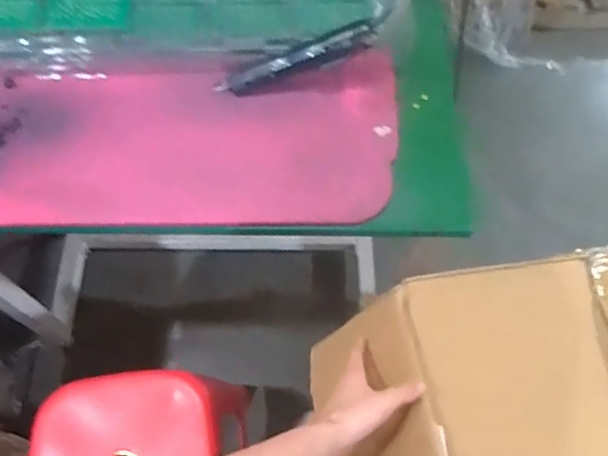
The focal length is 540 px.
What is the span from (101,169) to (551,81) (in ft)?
4.990

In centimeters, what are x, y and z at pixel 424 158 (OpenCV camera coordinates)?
(15.9, -9.1, 71.9)

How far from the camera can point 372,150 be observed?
0.714 m

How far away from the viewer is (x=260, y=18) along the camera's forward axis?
29.77 inches

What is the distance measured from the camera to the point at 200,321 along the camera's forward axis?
1.414 meters

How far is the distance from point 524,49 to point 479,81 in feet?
0.509

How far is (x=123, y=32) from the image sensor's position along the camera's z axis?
2.430ft

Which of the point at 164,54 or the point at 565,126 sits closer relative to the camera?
the point at 164,54

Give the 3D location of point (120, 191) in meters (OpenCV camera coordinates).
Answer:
(-0.244, -0.048, 0.723)

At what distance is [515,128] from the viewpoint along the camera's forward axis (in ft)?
5.867

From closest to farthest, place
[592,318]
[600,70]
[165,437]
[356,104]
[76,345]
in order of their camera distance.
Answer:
[592,318] → [356,104] → [165,437] → [76,345] → [600,70]

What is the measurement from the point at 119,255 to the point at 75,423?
0.598 meters

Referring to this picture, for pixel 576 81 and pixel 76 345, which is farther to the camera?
pixel 576 81

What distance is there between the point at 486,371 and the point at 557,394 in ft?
0.273

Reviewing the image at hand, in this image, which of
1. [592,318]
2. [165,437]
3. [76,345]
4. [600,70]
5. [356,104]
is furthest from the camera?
[600,70]

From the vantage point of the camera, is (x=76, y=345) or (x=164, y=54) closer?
(x=164, y=54)

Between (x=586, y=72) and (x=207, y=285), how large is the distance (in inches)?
52.63

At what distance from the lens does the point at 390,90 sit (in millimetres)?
743

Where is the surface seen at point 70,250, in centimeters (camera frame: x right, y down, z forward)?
(-59.2, 5.7, 137.2)

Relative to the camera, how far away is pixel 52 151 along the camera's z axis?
69.5 cm

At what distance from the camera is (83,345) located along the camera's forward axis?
136.8cm

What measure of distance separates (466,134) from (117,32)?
1307 mm

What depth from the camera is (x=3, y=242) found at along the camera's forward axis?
1.484 m
